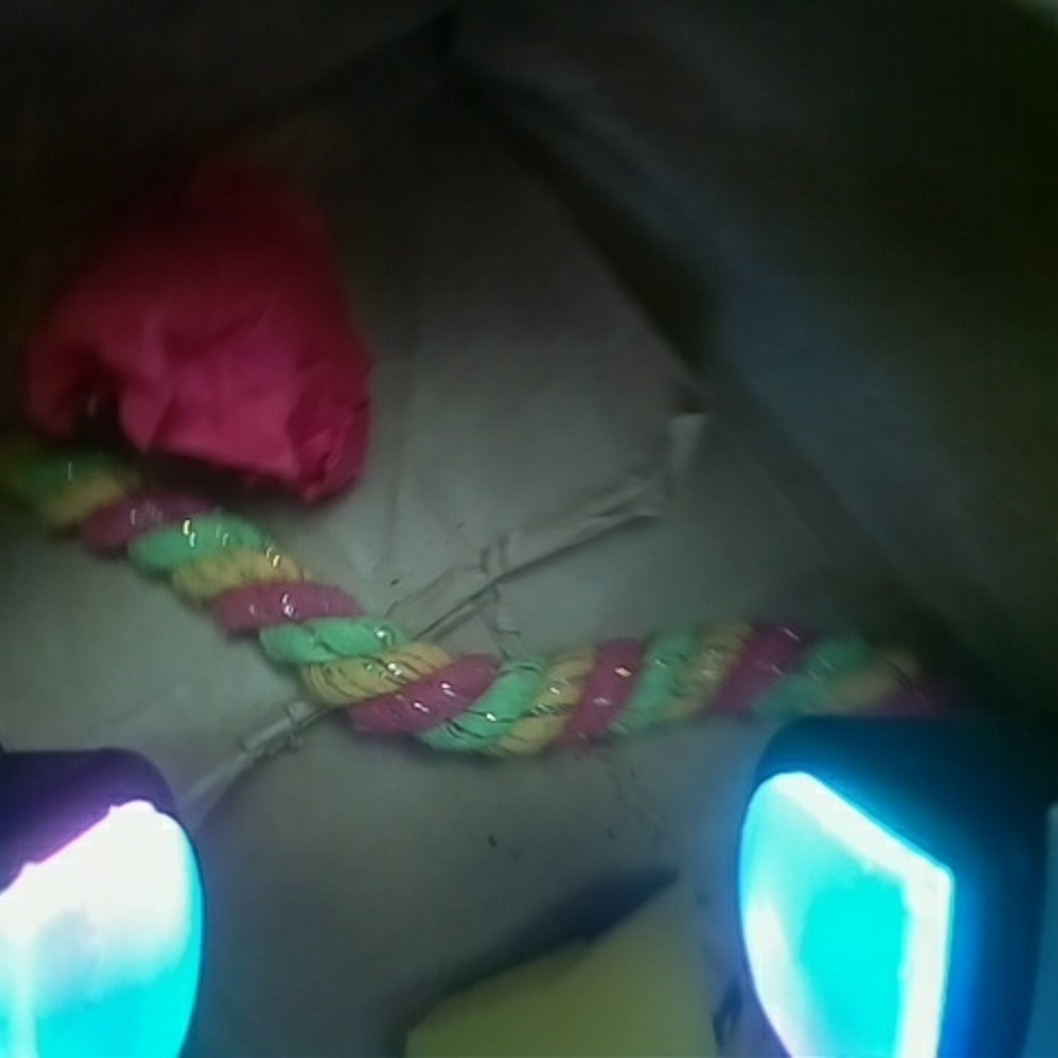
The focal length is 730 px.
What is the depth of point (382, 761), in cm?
15.2
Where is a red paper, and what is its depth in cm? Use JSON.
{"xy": [208, 353], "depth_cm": 10.8}
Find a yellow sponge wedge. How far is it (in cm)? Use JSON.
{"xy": [574, 992], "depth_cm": 12.4}
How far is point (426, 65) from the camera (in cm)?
14.6
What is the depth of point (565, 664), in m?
0.14
